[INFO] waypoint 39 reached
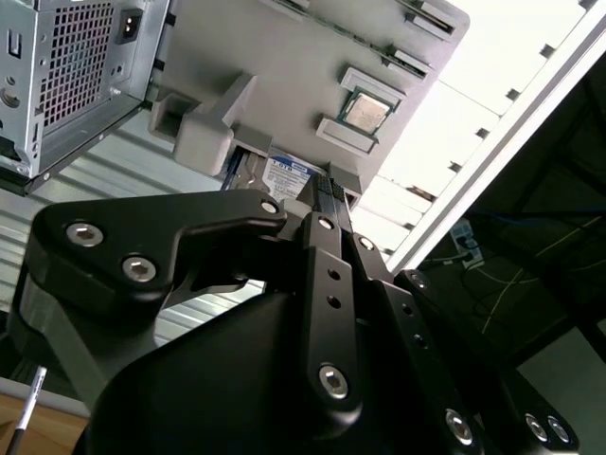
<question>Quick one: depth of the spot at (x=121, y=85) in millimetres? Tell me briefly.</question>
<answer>Roughly 314 millimetres.</answer>
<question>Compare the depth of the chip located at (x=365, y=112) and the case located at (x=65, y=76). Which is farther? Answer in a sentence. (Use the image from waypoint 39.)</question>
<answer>The chip is farther.</answer>
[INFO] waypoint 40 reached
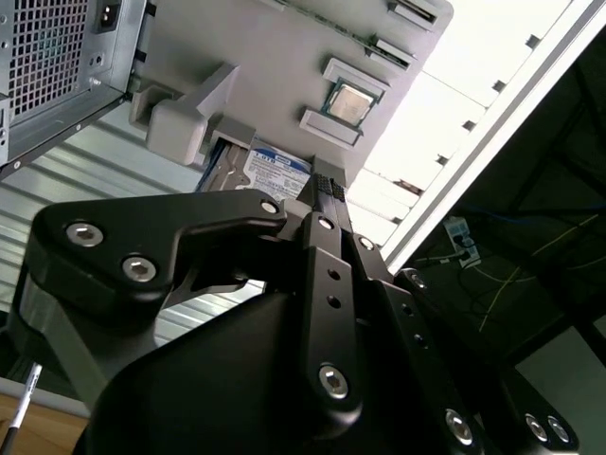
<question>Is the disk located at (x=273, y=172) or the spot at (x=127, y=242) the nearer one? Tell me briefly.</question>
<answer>Should be the spot at (x=127, y=242).</answer>
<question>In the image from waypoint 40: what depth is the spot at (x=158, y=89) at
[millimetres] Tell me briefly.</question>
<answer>Looks like 326 millimetres.</answer>
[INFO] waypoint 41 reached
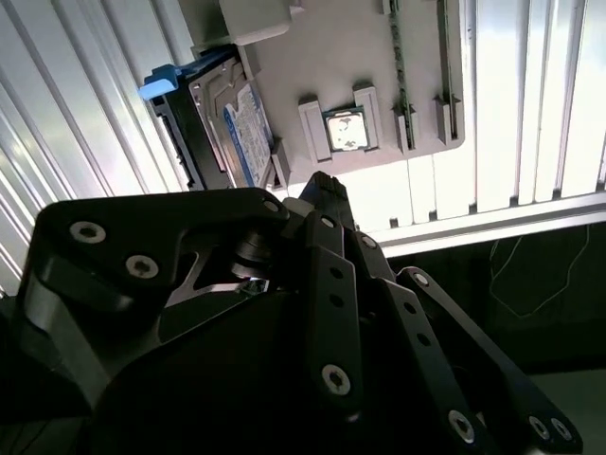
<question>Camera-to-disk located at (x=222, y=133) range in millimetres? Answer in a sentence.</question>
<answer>It's 207 millimetres away.</answer>
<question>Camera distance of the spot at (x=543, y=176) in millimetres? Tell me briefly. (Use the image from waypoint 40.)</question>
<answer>1188 millimetres, roughly.</answer>
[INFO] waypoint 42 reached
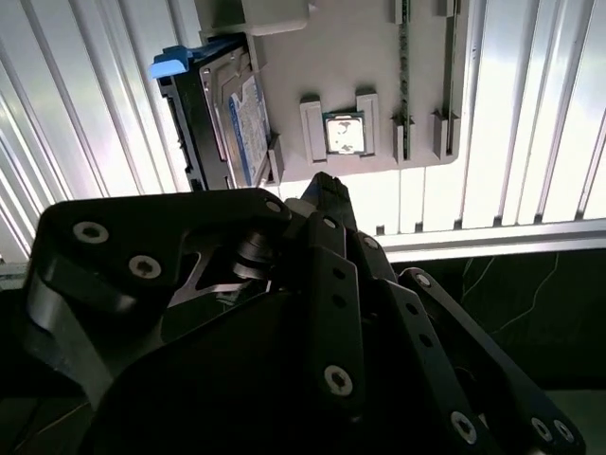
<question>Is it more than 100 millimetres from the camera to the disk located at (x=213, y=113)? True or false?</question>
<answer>true</answer>
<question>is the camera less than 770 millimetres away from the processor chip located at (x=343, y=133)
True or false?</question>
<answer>true</answer>
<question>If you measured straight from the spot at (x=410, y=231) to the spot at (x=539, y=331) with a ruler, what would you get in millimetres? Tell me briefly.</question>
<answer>~1501 millimetres</answer>
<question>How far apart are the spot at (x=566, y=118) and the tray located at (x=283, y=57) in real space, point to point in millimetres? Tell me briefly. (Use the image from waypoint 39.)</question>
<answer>Just about 1123 millimetres.</answer>
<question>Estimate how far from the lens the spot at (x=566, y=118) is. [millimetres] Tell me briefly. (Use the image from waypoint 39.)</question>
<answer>Depth: 1089 millimetres.</answer>
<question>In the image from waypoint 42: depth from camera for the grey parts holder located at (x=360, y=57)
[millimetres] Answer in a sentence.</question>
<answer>The grey parts holder located at (x=360, y=57) sits about 303 millimetres away.</answer>
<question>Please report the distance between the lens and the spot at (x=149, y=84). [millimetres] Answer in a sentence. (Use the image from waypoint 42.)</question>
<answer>It's about 328 millimetres away.</answer>
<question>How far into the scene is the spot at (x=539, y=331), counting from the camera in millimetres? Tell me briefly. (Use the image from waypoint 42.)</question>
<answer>Approximately 1538 millimetres.</answer>
